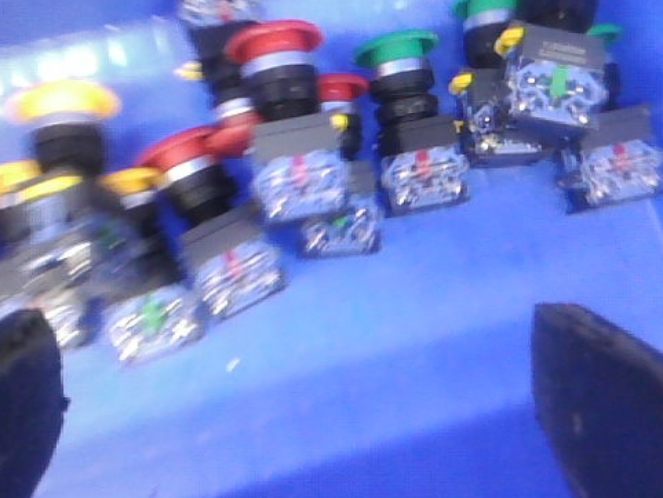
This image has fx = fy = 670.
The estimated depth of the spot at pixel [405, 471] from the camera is 29.6 cm.
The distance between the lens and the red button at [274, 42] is 26.0 cm.
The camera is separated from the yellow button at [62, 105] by 24.7 cm.
